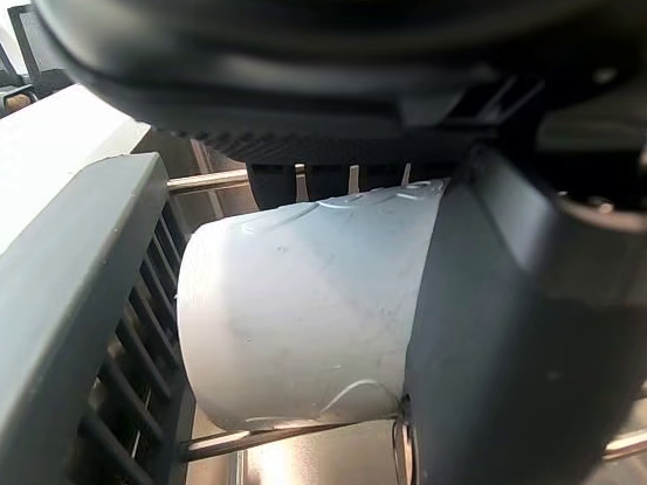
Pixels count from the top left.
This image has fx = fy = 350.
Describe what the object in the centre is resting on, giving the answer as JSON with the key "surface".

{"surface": "rack with metal wires"}

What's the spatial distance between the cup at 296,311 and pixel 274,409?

~26 millimetres

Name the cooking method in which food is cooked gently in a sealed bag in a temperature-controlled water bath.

Sous vide

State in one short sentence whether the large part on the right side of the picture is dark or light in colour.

It is dark in colour.

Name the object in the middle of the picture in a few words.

A white cup on its side

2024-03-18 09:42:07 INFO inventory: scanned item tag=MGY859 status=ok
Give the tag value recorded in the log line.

MGY859

